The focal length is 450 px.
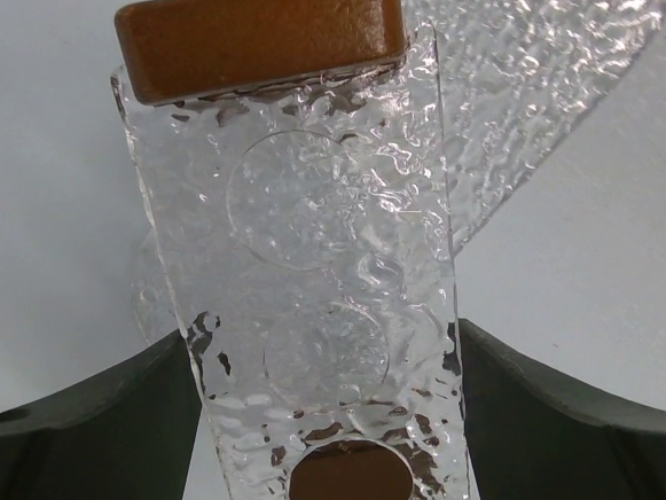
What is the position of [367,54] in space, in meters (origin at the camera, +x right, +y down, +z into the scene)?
(0.007, -0.042, 0.097)

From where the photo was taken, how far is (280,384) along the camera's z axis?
128 millimetres

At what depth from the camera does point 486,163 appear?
0.606 feet

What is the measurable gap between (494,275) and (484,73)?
85 millimetres

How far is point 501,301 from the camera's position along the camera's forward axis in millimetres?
202

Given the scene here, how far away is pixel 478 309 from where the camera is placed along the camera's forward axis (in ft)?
0.67

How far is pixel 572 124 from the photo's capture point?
0.574 ft

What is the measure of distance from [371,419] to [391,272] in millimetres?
44

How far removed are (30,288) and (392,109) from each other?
0.23 meters

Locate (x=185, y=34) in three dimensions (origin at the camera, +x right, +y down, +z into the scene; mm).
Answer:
(-32, -46, 97)

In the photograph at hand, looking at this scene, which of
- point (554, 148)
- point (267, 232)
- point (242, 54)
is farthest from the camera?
point (554, 148)

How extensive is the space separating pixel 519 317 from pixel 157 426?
0.536 feet

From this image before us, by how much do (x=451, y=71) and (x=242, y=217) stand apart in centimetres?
11.0

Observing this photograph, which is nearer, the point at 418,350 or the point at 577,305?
the point at 418,350

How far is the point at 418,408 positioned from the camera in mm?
129

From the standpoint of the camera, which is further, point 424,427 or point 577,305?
point 577,305

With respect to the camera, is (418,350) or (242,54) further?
(418,350)

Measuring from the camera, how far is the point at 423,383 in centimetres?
12.8

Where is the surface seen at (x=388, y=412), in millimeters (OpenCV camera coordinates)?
(16, 47, 129)

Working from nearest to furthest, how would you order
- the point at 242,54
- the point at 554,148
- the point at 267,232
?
the point at 242,54 < the point at 267,232 < the point at 554,148

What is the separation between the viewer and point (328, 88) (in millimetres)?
108

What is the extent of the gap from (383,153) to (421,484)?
9.8cm

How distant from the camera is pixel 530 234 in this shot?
19.1cm
